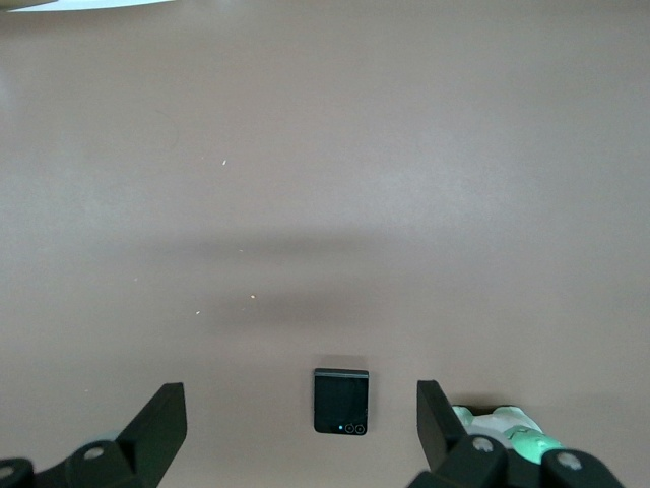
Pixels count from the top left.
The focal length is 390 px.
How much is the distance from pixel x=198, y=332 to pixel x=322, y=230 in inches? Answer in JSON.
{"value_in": 8.7}
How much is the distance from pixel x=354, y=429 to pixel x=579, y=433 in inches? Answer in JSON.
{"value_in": 11.2}
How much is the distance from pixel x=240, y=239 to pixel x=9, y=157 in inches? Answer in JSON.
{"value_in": 13.8}
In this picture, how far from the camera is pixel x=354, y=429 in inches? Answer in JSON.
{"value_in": 20.2}
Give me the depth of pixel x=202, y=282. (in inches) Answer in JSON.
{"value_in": 20.9}
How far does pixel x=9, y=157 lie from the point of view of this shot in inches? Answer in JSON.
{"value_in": 21.5}
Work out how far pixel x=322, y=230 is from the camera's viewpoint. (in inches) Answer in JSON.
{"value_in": 20.1}
